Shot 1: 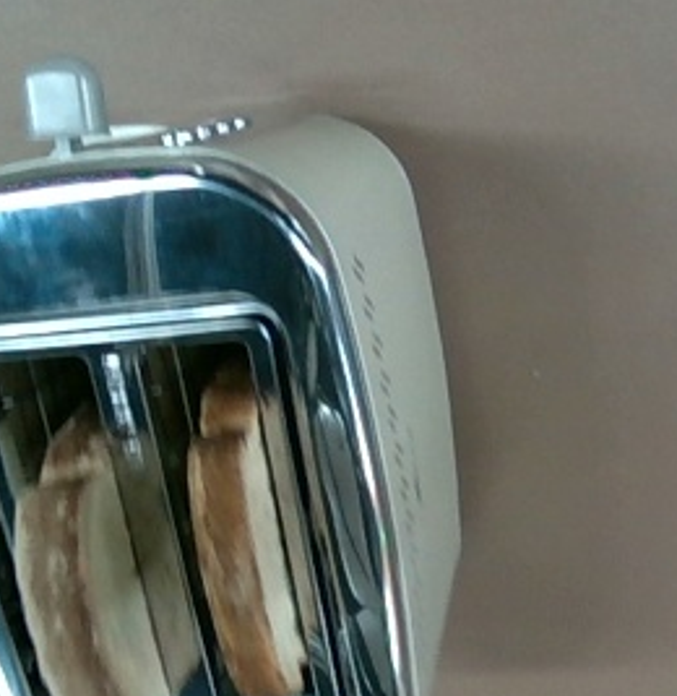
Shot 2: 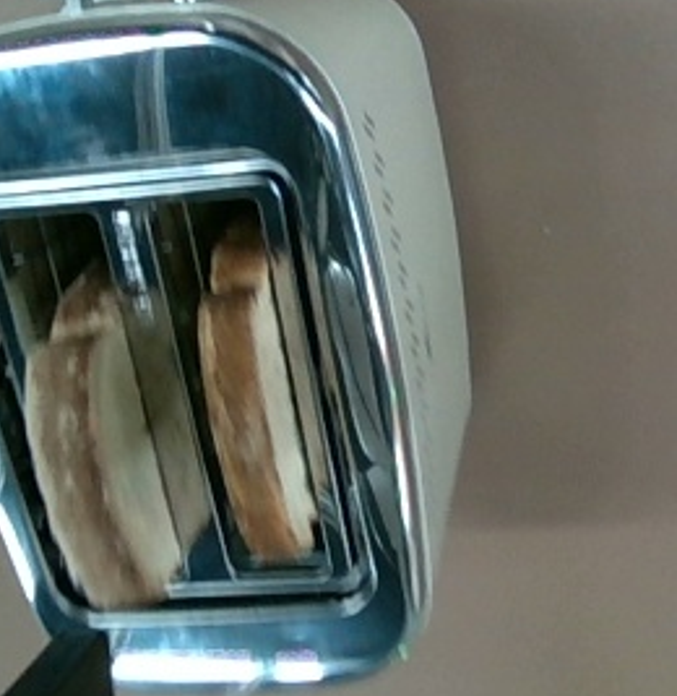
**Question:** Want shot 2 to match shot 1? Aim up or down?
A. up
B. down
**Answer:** A

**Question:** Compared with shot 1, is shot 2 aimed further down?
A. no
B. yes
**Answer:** B

